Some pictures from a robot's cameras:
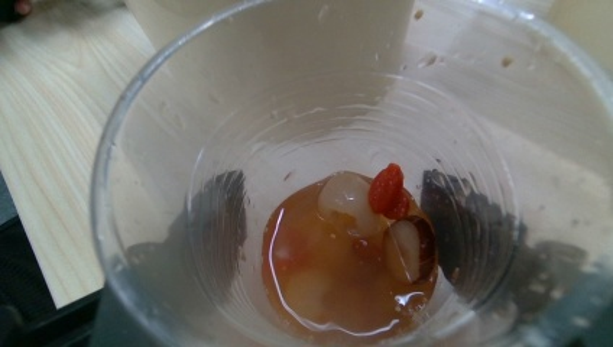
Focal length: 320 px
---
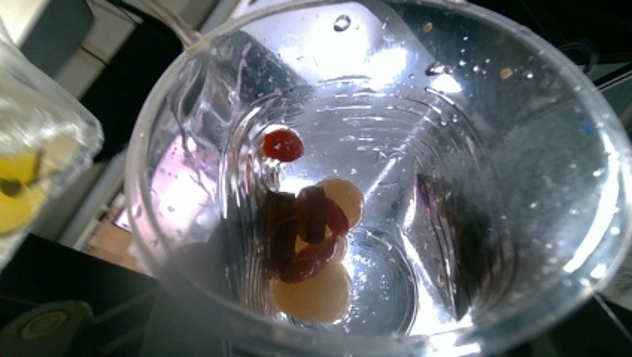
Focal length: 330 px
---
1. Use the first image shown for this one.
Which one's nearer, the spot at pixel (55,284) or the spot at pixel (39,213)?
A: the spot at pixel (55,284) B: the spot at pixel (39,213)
A: the spot at pixel (55,284)
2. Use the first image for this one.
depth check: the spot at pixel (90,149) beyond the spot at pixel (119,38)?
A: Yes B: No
B: No
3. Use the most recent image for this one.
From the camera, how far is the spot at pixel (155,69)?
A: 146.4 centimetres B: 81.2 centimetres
B: 81.2 centimetres
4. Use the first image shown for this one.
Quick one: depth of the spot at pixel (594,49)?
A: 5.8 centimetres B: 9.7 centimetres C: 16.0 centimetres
C: 16.0 centimetres
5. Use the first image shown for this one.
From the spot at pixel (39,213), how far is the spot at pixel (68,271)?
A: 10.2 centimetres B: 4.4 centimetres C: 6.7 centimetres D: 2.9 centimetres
B: 4.4 centimetres
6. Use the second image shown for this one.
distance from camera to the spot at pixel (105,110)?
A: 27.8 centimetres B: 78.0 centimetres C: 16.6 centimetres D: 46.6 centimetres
B: 78.0 centimetres
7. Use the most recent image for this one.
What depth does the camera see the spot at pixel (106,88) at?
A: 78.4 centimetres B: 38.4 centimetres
A: 78.4 centimetres
